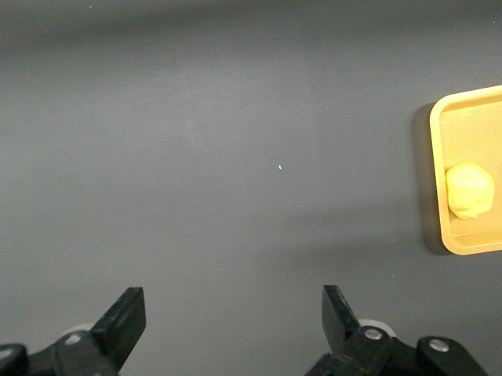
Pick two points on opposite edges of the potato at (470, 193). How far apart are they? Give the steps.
True size ≈ 8.7 cm
Endpoints: (467, 163), (474, 218)
Size in pixels = sqrt((474 - 467)^2 + (218 - 163)^2) = 55 px
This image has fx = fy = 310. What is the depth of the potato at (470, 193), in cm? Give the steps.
Depth = focal length * true size / size in pixels = 310 * 8.7 / 55 = 49.0 cm
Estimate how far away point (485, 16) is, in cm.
47.5
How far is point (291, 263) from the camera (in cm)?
54.5
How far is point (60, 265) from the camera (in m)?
0.570
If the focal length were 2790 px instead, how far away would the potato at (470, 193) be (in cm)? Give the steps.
Depth = focal length * true size / size in pixels = 2790 * 8.7 / 55 = 441.3 cm
